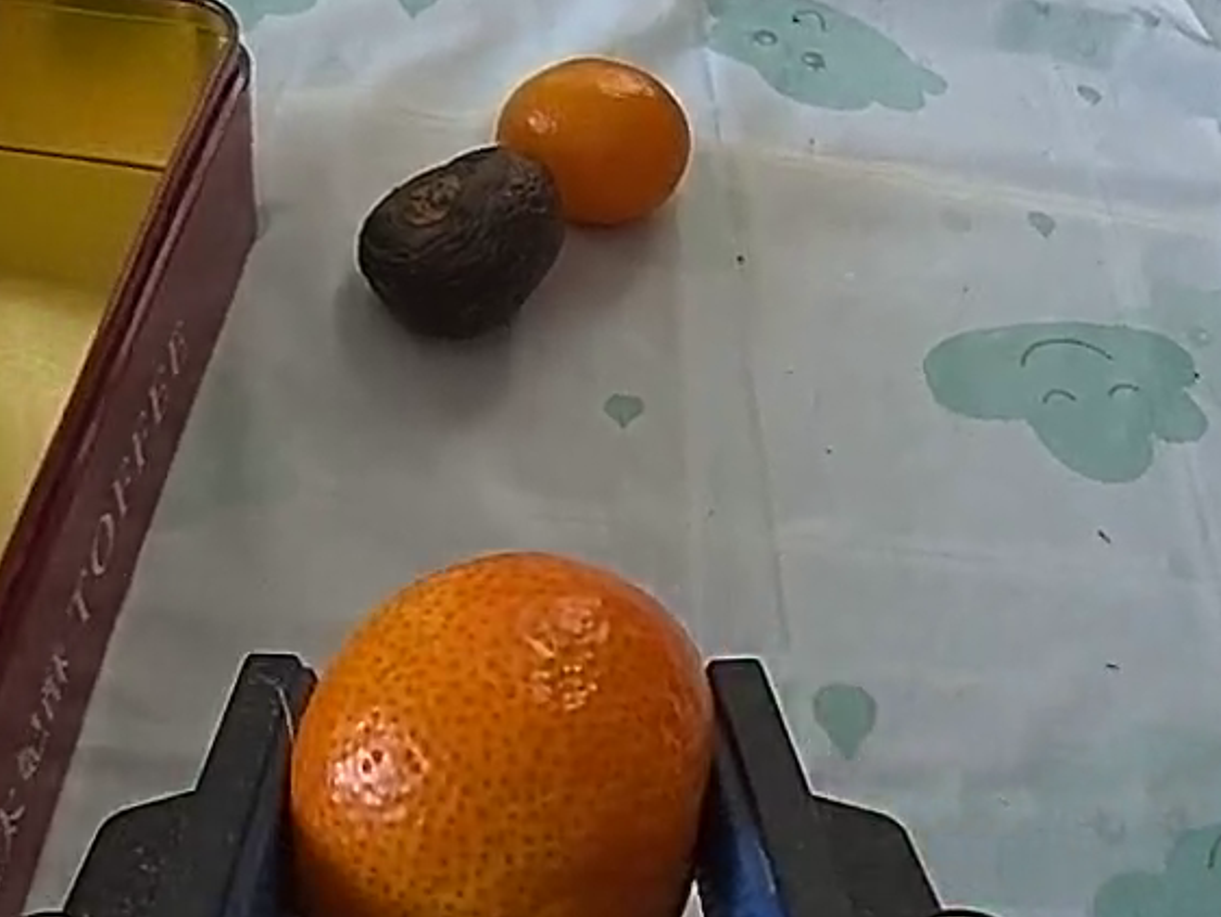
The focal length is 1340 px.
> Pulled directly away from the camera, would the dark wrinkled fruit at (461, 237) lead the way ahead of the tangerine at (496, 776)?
yes
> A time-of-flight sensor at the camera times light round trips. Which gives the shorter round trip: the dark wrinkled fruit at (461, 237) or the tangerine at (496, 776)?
the tangerine
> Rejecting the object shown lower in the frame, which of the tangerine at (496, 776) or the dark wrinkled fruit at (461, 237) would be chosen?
the dark wrinkled fruit
